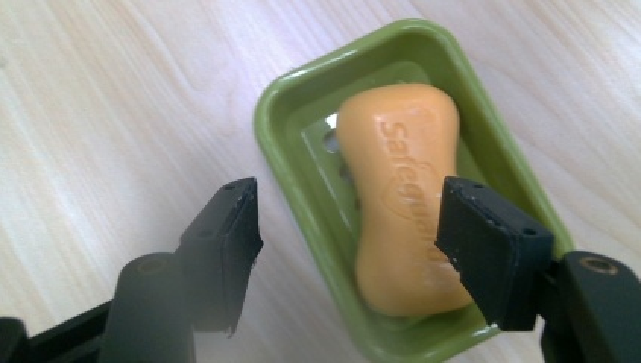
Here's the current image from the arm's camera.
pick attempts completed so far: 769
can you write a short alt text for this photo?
an orange bar of soap in a green dish on a light wood-grain surface, with dark gripper fingers at the edge.
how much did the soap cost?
i can't tell the soap's price from the photo.
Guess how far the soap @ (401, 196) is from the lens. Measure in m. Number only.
0.124
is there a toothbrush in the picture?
no, there's no toothbrush in view.
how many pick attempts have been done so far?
769 pick attempts
